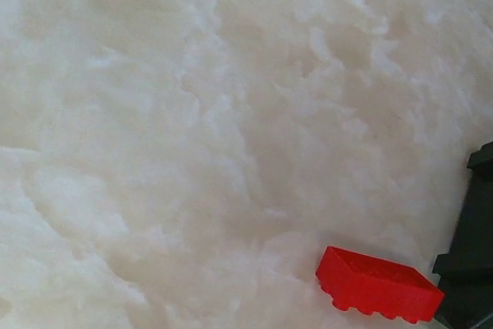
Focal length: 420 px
If this photo were placed immediately to the right of another photo, would the red lego at column 370, row 285 be closer to the join than to this photo's outer edge?
A) no B) yes
A) no
Is a leftward sweep from the image centre the one that risks meeting the red lego at column 370, row 285?
A) yes B) no
B) no
